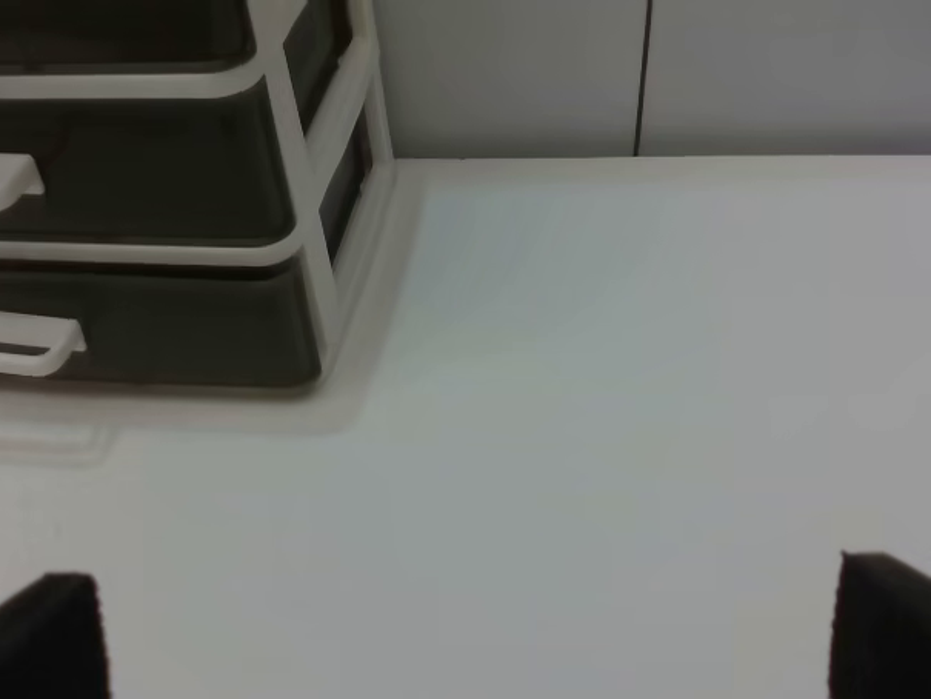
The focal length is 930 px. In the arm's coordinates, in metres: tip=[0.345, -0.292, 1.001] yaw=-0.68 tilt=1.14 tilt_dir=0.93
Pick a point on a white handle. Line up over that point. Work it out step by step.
White handle: at (40, 331)
Going straight down, the gripper lands: below the picture
Error right in the picture ≈ -0.217 m
Error up in the picture ≈ 0.294 m
Picture right, in the arm's axes = (cos(yaw), sin(yaw)) = (cos(-0.68), sin(-0.68)) = (0.778, -0.629)
Picture up, in the arm's axes = (-sin(yaw), cos(yaw)) = (0.629, 0.778)
Move = error right · picture right + error up · picture up = -0.217 · (0.778, -0.629) + 0.294 · (0.629, 0.778) = (0.016, 0.365) m
Target = tip + move = (0.345, -0.292) + (0.016, 0.365) = (0.361, 0.073) m
Distance to move = √(0.016² + 0.365²) = 0.365 m
Lined up already (within 0.02 m)? 0.365 ≥ 0.02, so no
